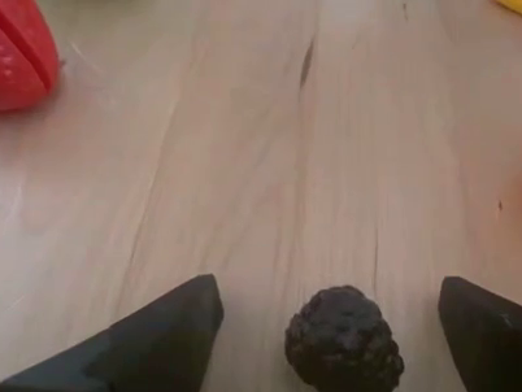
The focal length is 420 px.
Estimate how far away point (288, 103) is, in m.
0.149
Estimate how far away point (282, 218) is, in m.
0.125
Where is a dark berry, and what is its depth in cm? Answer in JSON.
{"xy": [344, 343], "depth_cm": 9.0}
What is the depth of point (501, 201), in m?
0.131
